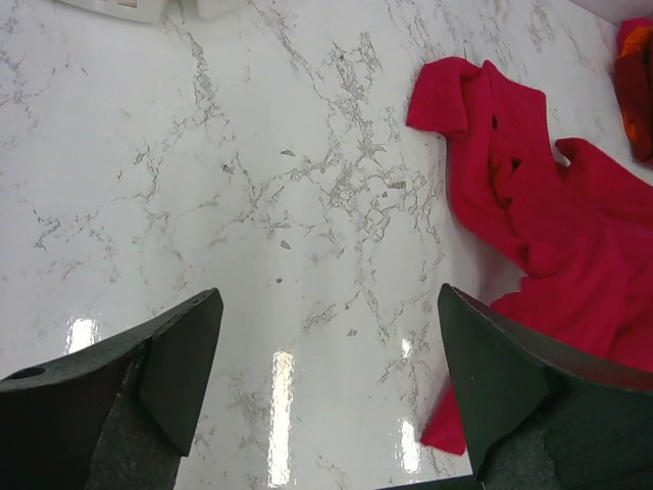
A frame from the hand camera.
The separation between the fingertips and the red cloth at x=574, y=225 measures 354 mm.
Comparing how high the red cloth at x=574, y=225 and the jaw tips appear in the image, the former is higher.
